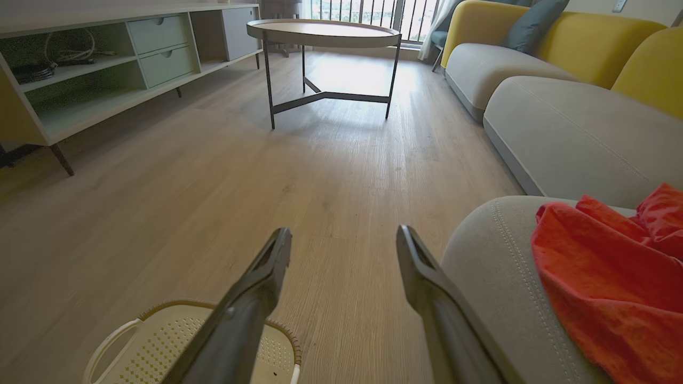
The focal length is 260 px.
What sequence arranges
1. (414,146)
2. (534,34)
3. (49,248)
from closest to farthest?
(49,248) < (414,146) < (534,34)

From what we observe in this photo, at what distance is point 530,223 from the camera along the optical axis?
1.255ft

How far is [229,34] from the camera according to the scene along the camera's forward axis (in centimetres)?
184.1

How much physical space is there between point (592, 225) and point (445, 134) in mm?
1305

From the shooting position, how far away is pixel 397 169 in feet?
3.845

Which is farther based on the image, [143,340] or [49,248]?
[49,248]

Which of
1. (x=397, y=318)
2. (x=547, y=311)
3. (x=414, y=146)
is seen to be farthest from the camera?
(x=414, y=146)

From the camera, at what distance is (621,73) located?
1.247m

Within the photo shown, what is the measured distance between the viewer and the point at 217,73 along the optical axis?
7.508ft

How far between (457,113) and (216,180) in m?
1.551

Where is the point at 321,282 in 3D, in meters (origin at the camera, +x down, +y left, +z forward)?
(0.241, 0.050, 0.692)

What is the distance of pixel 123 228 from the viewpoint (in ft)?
2.683

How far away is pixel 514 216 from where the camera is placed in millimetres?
406

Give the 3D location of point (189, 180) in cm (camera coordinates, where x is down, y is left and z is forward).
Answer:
(-4.3, 59.3, 103.4)

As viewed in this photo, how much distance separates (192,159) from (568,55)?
2250mm

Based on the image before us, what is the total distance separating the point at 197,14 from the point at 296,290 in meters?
1.972

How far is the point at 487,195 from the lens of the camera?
103.3cm

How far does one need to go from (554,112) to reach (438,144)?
0.528m

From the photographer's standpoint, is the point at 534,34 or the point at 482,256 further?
the point at 534,34

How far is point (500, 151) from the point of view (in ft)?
4.082

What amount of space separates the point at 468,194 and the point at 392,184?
298mm

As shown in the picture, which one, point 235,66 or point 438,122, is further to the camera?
point 235,66

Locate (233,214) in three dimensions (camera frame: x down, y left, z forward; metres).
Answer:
(0.079, 0.359, 0.891)
